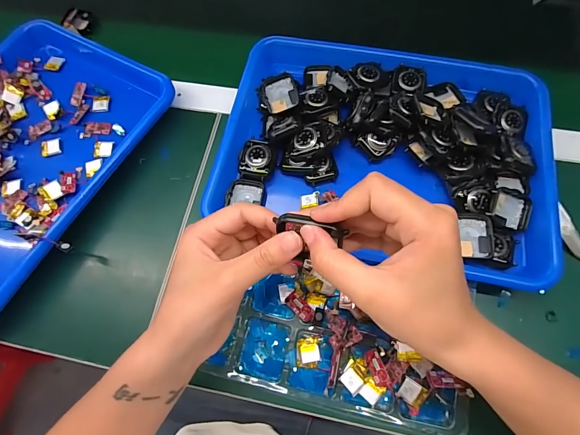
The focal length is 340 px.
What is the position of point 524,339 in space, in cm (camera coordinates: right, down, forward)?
(21.2, 11.0, 30.7)

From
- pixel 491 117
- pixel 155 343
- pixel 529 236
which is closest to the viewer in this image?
pixel 155 343

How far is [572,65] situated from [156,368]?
5.466 ft

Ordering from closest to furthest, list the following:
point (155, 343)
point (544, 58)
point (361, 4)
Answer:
1. point (155, 343)
2. point (361, 4)
3. point (544, 58)

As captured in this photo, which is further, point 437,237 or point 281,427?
point 281,427

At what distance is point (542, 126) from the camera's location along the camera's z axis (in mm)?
344

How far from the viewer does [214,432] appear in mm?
425

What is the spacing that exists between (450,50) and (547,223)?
83.3 cm

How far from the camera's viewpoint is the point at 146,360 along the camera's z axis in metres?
0.219

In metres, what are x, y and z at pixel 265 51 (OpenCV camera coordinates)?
(-0.028, -0.190, 0.387)

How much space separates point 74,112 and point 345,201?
0.383 m

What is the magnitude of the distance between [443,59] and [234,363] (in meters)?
0.402

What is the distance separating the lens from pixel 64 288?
0.377 meters

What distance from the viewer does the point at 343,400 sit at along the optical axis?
0.297 m

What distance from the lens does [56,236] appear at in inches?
13.56

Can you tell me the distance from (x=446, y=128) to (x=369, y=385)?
252 millimetres

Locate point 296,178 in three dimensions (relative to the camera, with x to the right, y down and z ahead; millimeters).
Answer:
(7, -41, 359)

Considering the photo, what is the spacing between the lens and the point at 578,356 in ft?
0.980

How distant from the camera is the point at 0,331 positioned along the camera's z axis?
339mm

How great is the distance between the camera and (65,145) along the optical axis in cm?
39.8

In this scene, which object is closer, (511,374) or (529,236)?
(511,374)

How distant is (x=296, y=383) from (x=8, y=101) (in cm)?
46.8
